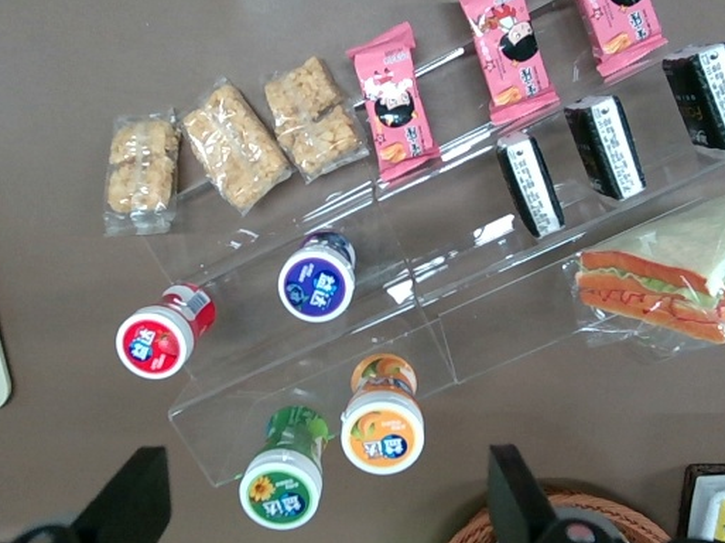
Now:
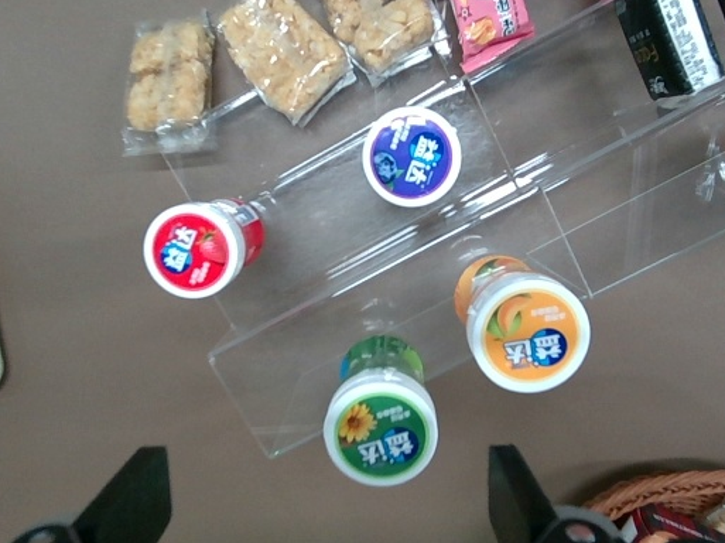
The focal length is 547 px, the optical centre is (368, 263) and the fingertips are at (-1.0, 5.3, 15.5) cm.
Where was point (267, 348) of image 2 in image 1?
[213, 409]
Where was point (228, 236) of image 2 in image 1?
[178, 337]
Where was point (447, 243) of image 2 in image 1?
[348, 340]
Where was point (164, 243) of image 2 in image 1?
[131, 340]
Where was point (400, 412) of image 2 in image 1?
[291, 483]
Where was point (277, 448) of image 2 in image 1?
[221, 480]
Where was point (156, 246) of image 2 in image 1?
[125, 340]
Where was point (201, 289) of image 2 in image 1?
[159, 372]
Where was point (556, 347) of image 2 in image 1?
[399, 446]
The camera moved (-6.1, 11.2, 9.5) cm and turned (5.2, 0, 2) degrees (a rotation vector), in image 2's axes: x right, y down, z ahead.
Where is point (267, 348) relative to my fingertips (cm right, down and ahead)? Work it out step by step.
In image 1: (213, 409)
Lens distortion: small
Corrected for the turn = (213, 409) rotated by (-5.2, 0, -2) degrees = (215, 469)
Disparity in y = 469 - 348 = 121 px
Pixels from centre = 469 - 263 = 206 px
Depth = (focal length × move down - pixels from centre × move ahead) / disparity = (547 × 11.2 - 206 × 9.5) / 121 = (6126.4 - 1957) / 121 = 4169.4 / 121 = 34.5 cm
Right of the camera = (x - centre x) × depth / focal length = (267 - 368) × 34.5 / 547 = -6.4 cm
Down from the camera = (y - centre y) × depth / focal length = (348 - 263) × 34.5 / 547 = 5.4 cm
From the fingertips = (right, down, depth) - fingertips = (-6.4, 5.4, 34.5) - (-1.0, 5.3, 15.5) = (-5.4, 0.1, 19.0) cm
Is that point where the fingertips would close? no
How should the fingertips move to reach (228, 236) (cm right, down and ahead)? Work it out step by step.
In image 1: (178, 337)
Lens distortion: small
Corrected for the turn = (178, 337) rotated by (-5.2, 0, -2) degrees = (178, 395)
Disparity in y = 395 - 236 = 159 px
Pixels from centre = 395 - 263 = 132 px
Depth = (focal length × move down - pixels from centre × move ahead) / disparity = (547 × 11.2 - 132 × 9.5) / 159 = (6126.4 - 1254) / 159 = 4872.4 / 159 = 30.6 cm
Right of the camera = (x - centre x) × depth / focal length = (228 - 368) × 30.6 / 547 = -7.8 cm
Down from the camera = (y - centre y) × depth / focal length = (236 - 263) × 30.6 / 547 = -1.5 cm
From the fingertips = (right, down, depth) - fingertips = (-7.8, -1.5, 30.6) - (-1.0, 5.3, 15.5) = (-6.8, -6.8, 15.1) cm
Is that point where the fingertips would close? no
